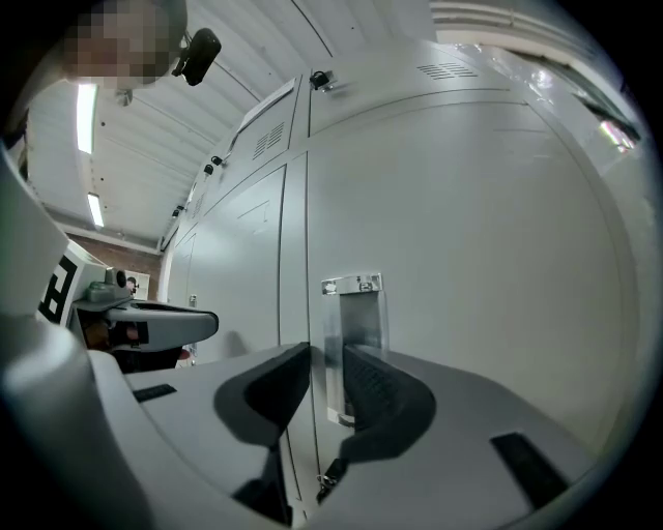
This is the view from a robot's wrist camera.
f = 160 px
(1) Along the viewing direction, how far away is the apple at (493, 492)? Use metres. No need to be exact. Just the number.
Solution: no apple in view
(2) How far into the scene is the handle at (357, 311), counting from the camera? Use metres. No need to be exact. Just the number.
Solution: 0.10
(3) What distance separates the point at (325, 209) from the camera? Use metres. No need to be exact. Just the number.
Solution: 0.12
